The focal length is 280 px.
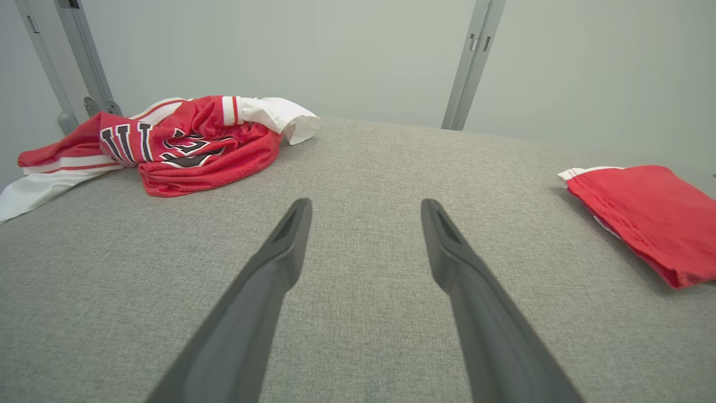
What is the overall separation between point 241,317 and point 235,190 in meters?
0.22

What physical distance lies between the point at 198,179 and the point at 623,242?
41.2 centimetres

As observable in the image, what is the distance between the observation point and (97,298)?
0.559ft

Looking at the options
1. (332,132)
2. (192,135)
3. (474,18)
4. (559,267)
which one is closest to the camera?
(559,267)

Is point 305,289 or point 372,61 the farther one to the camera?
point 372,61

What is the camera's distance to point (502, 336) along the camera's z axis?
62 millimetres

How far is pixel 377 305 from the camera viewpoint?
7.39 inches

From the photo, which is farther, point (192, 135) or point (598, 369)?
point (192, 135)

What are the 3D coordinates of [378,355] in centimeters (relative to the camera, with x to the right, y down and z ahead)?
(1.3, 9.9, 16.6)

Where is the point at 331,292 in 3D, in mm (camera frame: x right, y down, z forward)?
(-18, 69, 192)

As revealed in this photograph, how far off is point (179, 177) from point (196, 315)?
136 millimetres

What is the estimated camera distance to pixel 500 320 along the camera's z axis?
2.53 inches

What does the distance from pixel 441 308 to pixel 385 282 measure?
42 millimetres

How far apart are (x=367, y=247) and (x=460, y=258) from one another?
14.5 centimetres

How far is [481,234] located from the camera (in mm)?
246

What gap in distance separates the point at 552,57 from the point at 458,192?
23.69 inches

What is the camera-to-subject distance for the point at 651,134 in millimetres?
756

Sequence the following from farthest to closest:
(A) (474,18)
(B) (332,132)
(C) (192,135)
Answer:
(A) (474,18) → (B) (332,132) → (C) (192,135)

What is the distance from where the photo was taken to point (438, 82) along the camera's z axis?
69.3 cm

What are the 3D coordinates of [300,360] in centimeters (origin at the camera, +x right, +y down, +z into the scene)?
(-3.4, 9.8, 16.0)

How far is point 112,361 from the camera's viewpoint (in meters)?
0.15

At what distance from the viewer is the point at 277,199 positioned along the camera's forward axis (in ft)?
0.84

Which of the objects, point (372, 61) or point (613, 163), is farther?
point (372, 61)
